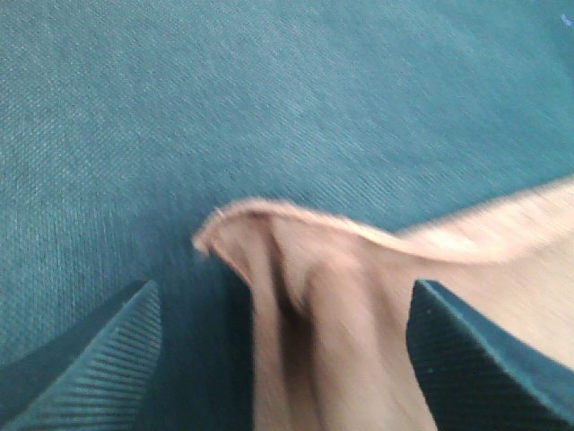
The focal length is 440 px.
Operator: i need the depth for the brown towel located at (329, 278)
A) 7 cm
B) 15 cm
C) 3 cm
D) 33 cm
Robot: B
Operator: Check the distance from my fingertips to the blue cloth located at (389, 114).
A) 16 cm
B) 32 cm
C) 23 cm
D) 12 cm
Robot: D
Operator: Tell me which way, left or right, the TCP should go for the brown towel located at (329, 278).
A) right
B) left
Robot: A
